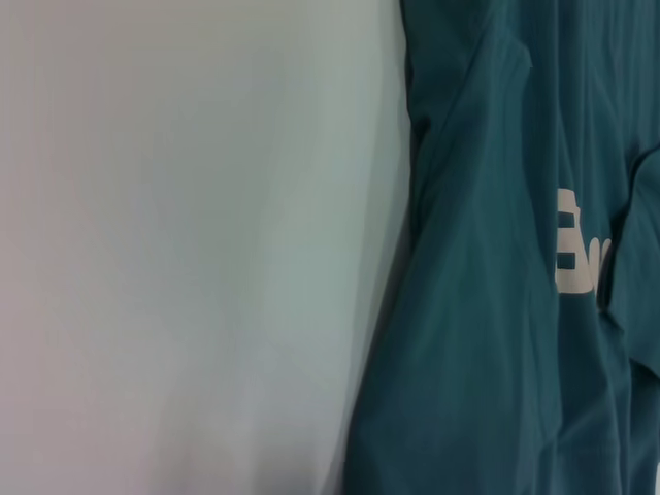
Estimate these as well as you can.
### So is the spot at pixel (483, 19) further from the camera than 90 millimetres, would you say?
yes

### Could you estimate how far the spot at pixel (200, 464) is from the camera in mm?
145 millimetres

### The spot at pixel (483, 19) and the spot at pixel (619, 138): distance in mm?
254 millimetres

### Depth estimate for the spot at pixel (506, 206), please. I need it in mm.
280 millimetres

